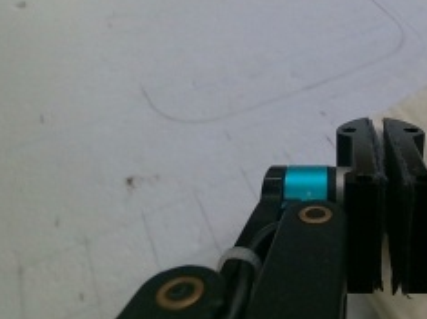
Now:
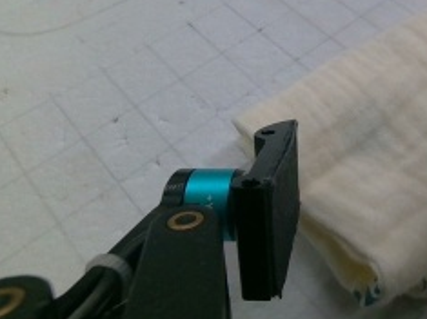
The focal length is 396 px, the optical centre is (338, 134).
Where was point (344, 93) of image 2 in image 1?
out of view
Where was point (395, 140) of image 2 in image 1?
out of view
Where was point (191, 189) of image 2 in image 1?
on the gripper
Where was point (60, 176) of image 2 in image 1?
hidden
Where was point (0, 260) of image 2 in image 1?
out of view
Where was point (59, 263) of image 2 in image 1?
out of view
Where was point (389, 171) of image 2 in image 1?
out of view
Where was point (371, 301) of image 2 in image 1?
out of view
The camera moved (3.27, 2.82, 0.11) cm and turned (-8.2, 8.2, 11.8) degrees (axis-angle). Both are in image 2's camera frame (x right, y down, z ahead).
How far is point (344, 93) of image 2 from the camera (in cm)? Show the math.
In image 1: out of view, so can't triangulate
Depth ≈ 13.2 cm
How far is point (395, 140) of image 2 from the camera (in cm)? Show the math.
In image 1: out of view, so can't triangulate
Depth ≈ 12.6 cm
